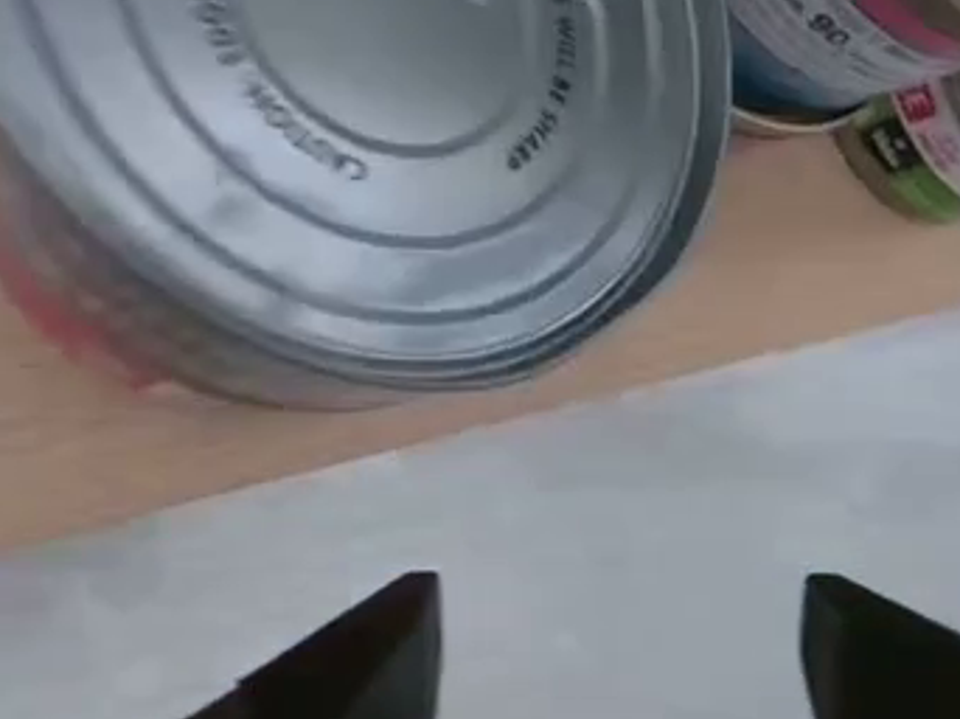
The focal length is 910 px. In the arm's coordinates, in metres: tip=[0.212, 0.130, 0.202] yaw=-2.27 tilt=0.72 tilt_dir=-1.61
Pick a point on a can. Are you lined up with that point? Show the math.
Can: pixel (335, 169)
Spot straight below the gripper: (193, 568)
Gap right in the picture: about -0.036 m, ignoring height (the point only appears right of the landing spot because of the viewpoint)
Gap up in the picture: about 0.048 m
Picture right, in the arm's axes = (cos(yaw), sin(yaw)) = (cos(-2.27), sin(-2.27)) = (-0.644, -0.765)
Picture up, in the arm's axes = (-sin(yaw), cos(yaw)) = (0.765, -0.644)
Move = gap right * picture right + gap up * picture up = -0.036 * (-0.644, -0.765) + 0.048 * (0.765, -0.644) = (0.060, -0.003) m
New position = tip + move = (0.212, 0.130) + (0.060, -0.003) = (0.272, 0.127) m
Distance to move = sqrt(0.060^2 + (-0.003)^2) = 0.060 m
Lined up (within 0.02 m)? 0.060 >= 0.02, so no
